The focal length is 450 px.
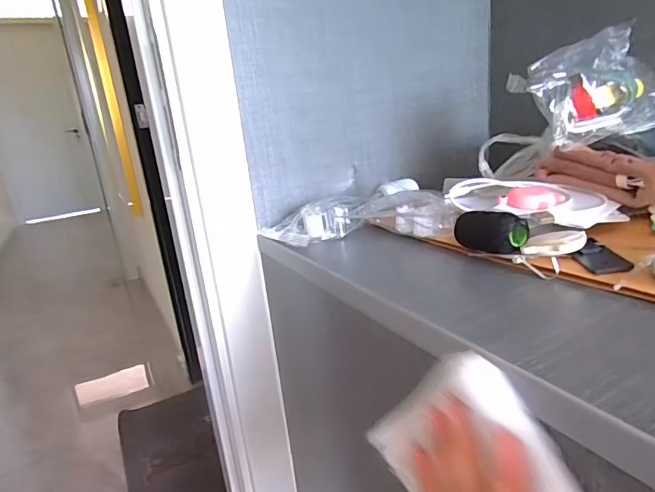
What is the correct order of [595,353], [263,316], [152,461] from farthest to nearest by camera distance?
[152,461] → [263,316] → [595,353]

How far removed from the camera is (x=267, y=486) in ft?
1.928

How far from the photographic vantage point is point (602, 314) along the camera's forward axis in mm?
263

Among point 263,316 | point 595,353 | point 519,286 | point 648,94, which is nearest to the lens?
point 595,353

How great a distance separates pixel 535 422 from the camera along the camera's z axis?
0.206 metres

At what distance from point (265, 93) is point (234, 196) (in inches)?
4.38

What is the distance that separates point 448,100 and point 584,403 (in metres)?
0.476

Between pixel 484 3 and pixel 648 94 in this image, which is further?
pixel 484 3

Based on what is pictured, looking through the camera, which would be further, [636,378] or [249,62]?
[249,62]

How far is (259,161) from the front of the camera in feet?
1.580

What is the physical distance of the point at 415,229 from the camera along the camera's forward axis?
402 millimetres

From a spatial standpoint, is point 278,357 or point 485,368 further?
point 278,357

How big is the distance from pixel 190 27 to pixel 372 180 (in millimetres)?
255

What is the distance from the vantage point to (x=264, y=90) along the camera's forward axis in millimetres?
469

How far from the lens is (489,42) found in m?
0.593

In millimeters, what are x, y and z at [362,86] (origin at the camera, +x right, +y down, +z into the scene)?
(41, -184, 524)

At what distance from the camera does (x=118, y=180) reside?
225.0cm

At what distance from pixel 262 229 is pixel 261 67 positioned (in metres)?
0.168

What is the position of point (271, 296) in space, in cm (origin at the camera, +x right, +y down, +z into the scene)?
(-6.5, 5.8, 52.6)

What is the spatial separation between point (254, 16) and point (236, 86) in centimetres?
6.9

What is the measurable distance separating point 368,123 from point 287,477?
467 mm

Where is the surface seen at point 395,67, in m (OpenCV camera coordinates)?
(0.081, -0.212, 0.538)

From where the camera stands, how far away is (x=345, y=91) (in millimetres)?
516
